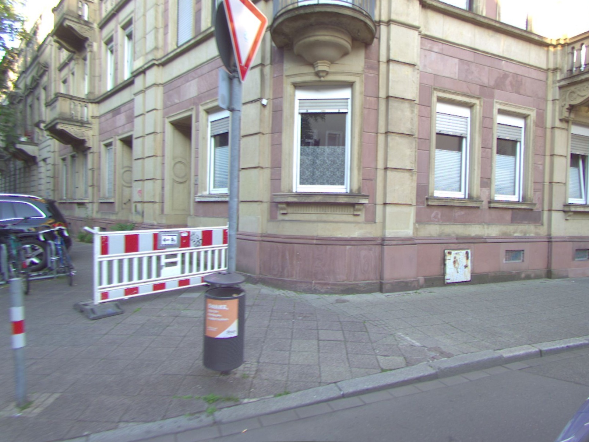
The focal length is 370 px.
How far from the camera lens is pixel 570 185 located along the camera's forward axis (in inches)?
322

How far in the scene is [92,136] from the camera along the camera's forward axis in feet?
45.4

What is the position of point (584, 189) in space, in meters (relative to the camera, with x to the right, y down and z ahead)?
(7.24, -0.74, 8.86)

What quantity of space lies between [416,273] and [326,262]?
1712 mm

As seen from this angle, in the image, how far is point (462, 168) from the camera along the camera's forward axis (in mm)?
7518

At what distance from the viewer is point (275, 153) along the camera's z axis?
6.64 m

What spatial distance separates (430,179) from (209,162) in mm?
4889

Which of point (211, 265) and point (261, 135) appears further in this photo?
point (211, 265)

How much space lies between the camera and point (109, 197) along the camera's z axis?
12744mm

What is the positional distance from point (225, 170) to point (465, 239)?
5268mm

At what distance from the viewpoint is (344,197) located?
613 cm

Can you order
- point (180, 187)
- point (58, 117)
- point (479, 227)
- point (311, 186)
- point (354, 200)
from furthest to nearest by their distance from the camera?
point (58, 117)
point (180, 187)
point (479, 227)
point (311, 186)
point (354, 200)

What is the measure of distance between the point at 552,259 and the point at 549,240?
0.41m

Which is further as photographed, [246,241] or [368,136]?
[246,241]

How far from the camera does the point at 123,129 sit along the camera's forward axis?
11.9m

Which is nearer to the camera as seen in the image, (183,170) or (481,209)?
(481,209)

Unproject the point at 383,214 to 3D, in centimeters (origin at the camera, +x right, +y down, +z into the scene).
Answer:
(158, -11, 643)

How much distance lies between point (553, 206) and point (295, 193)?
614 cm

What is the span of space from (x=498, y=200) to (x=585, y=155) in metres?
3.61

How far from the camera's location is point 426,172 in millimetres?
6826

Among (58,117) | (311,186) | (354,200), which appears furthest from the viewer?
(58,117)

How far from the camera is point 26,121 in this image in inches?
952

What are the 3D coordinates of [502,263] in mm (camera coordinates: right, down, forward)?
(4354, 856, 7495)
